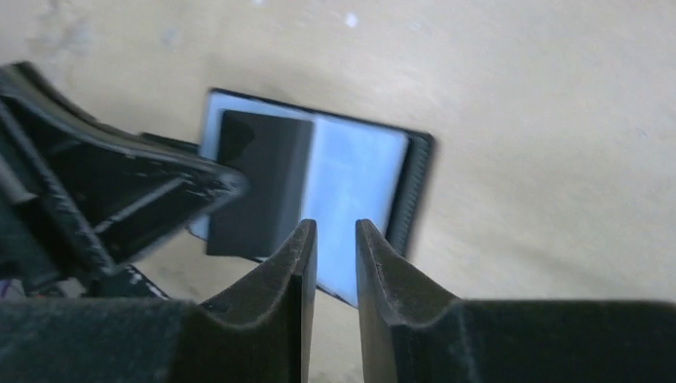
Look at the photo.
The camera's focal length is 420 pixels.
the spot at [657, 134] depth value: 172 millimeters
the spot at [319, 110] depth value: 248 millimeters
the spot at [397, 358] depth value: 55 millimeters
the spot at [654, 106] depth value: 172 millimeters
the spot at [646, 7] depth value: 171 millimeters
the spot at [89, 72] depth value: 355 millimeters
